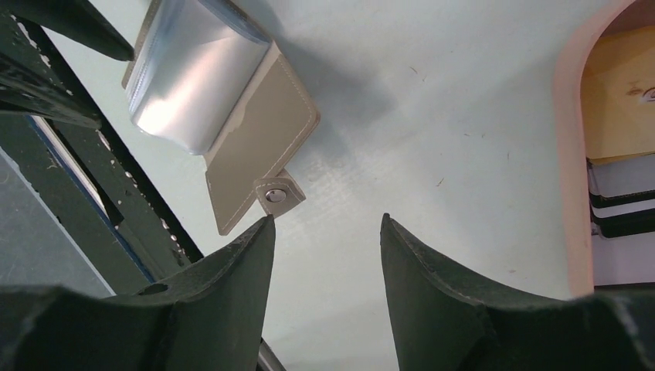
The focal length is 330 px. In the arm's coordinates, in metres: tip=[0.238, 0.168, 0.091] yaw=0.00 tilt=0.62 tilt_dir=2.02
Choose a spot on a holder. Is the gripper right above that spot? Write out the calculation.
Holder: at (276, 127)
Where the gripper would land: (363, 172)
Error right in the picture ≈ -0.043 m
Error up in the picture ≈ 0.033 m
Picture right, in the arm's axes = (cos(yaw), sin(yaw)) = (cos(0.00), sin(0.00)) = (1.000, 0.000)
Picture up, in the arm's axes = (-sin(yaw), cos(yaw)) = (0.000, 1.000)
Move = error right × picture right + error up × picture up = -0.043 × (1.000, 0.000) + 0.033 × (0.000, 1.000) = (-0.043, 0.033) m
Goal = tip + move = (0.238, 0.168) + (-0.043, 0.033) = (0.195, 0.201) m
Length of the move = √((-0.043)² + 0.033²) = 0.054 m
Lined up (within 0.02 m)? 0.054 ≥ 0.02, so no
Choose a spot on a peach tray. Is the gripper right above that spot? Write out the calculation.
Peach tray: at (567, 154)
Where the gripper would land: (363, 172)
Error right in the picture ≈ 0.106 m
Error up in the picture ≈ 0.027 m
Picture right, in the arm's axes = (cos(yaw), sin(yaw)) = (cos(0.00), sin(0.00)) = (1.000, 0.000)
Picture up, in the arm's axes = (-sin(yaw), cos(yaw)) = (0.000, 1.000)
Move = error right × picture right + error up × picture up = 0.106 × (1.000, 0.000) + 0.027 × (0.000, 1.000) = (0.106, 0.027) m
Goal = tip + move = (0.238, 0.168) + (0.106, 0.027) = (0.344, 0.195) m
Length of the move = √(0.106² + 0.027²) = 0.109 m
Lined up (within 0.02 m)? 0.109 ≥ 0.02, so no
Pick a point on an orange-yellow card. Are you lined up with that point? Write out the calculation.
Orange-yellow card: at (618, 100)
Where the gripper would land: (363, 172)
Error right in the picture ≈ 0.119 m
Error up in the picture ≈ 0.053 m
Picture right, in the arm's axes = (cos(yaw), sin(yaw)) = (cos(0.00), sin(0.00)) = (1.000, 0.000)
Picture up, in the arm's axes = (-sin(yaw), cos(yaw)) = (0.000, 1.000)
Move = error right × picture right + error up × picture up = 0.119 × (1.000, 0.000) + 0.053 × (0.000, 1.000) = (0.119, 0.053) m
Goal = tip + move = (0.238, 0.168) + (0.119, 0.053) = (0.357, 0.221) m
Length of the move = √(0.119² + 0.053²) = 0.130 m
Lined up (within 0.02 m)? 0.130 ≥ 0.02, so no
